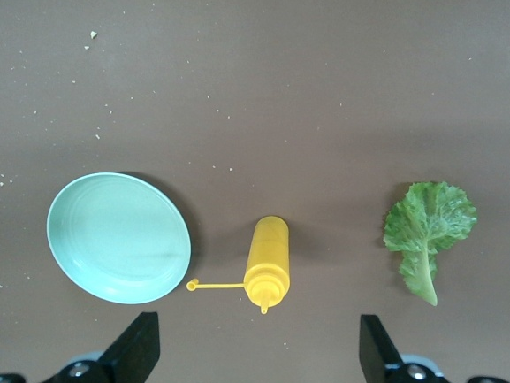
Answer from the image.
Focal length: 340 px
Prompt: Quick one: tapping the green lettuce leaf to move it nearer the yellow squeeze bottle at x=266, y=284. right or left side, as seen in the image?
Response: right

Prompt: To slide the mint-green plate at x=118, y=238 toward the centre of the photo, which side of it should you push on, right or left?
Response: left

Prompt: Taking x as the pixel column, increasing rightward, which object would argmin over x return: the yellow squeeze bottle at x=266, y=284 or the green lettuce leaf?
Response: the yellow squeeze bottle

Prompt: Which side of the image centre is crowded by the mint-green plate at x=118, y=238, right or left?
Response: left

